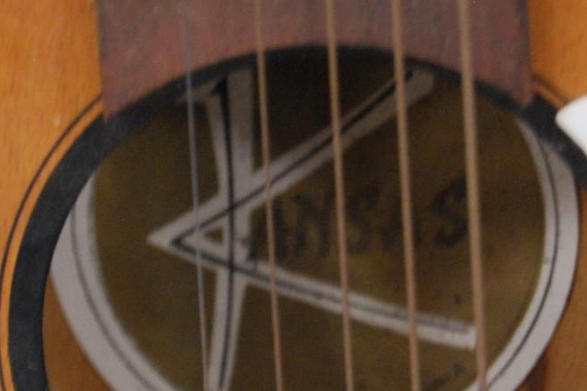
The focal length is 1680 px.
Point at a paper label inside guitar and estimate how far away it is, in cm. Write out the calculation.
Pixel: (230, 272)
Opposite edges: (59, 292), (575, 236)
Size in the image = sqrt((575 - 59)**2 + (292 - 236)**2) = 519 px
Physical size ~ 8.1 cm
Distance = focal length * physical size / size in the image = 1680 * 8.1 / 519 = 26.2 cm
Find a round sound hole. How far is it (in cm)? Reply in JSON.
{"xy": [209, 359], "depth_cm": 26.4}
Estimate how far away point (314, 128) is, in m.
0.260
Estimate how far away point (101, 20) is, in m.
0.216
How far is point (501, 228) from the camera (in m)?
0.255
